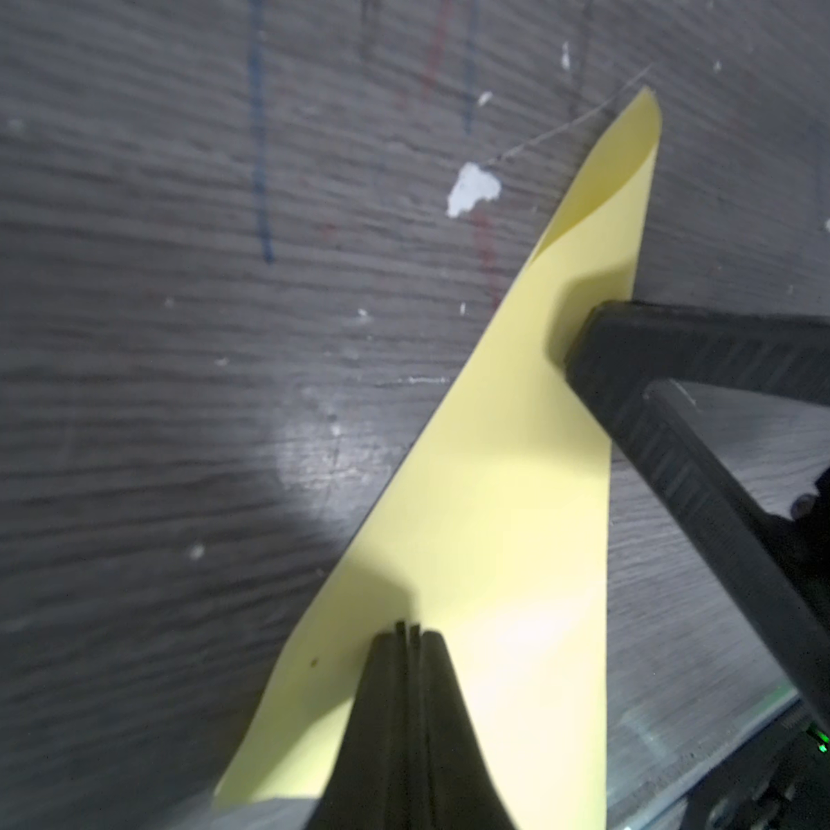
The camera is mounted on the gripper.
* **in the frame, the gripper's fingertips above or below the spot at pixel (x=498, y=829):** above
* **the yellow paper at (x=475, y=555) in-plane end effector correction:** right: 18 mm / up: 18 mm
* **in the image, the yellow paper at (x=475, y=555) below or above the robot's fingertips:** above
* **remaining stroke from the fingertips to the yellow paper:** 11 mm
